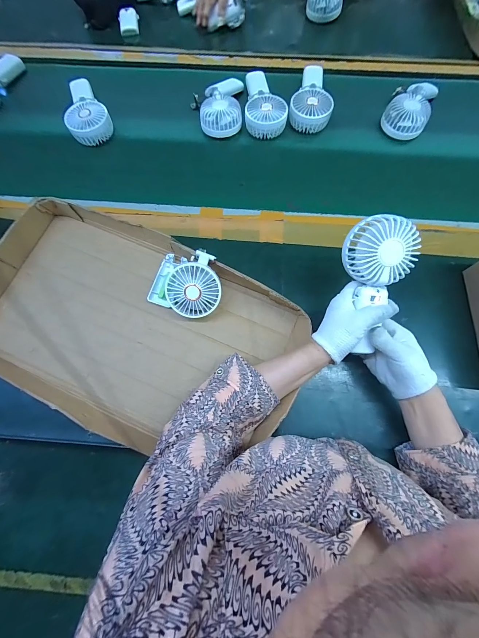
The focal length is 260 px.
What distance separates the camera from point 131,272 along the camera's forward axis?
473 millimetres

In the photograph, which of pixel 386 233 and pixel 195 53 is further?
pixel 195 53

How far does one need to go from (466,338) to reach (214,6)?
3.031 ft

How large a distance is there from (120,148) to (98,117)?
0.067m

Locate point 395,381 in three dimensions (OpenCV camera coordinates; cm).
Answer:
(22.0, 8.9, 37.0)

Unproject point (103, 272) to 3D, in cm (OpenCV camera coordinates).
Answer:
(-24.6, -8.4, 47.7)

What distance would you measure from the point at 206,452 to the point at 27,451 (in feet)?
3.759

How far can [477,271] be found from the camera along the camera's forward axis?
0.433 m

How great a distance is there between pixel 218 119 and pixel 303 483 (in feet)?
2.150

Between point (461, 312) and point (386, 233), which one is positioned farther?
point (461, 312)

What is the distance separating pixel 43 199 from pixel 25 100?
1.374 ft

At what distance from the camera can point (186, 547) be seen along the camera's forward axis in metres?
0.178

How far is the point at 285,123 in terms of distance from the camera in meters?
0.554

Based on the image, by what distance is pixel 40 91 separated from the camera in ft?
2.114

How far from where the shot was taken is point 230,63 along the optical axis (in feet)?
2.037

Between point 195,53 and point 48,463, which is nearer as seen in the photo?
point 195,53

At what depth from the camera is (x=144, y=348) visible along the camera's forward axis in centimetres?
45.1

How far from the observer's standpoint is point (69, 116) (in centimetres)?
53.8

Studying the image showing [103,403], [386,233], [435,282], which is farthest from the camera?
[435,282]

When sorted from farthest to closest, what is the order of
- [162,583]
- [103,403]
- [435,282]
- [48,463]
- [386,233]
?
[48,463] > [435,282] > [103,403] > [386,233] > [162,583]

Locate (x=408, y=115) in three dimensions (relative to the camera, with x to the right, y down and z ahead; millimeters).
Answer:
(344, -415, 535)

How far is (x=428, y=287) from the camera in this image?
47.9 centimetres

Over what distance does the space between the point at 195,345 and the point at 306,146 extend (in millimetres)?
487
